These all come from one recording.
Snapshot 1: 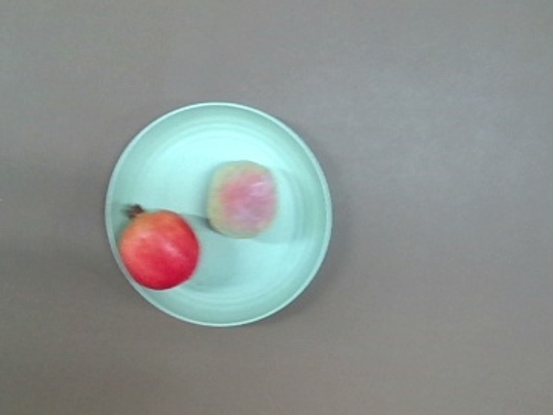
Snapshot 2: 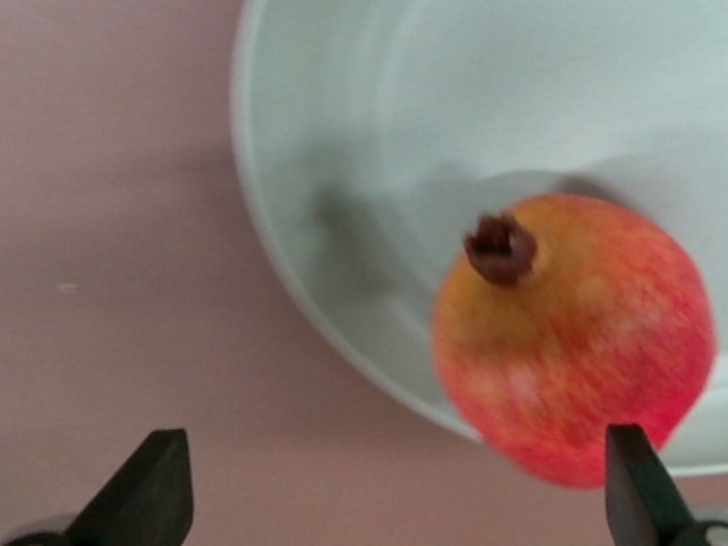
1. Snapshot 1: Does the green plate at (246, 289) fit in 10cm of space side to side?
nope
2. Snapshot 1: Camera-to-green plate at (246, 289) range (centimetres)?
That's 62.6cm.
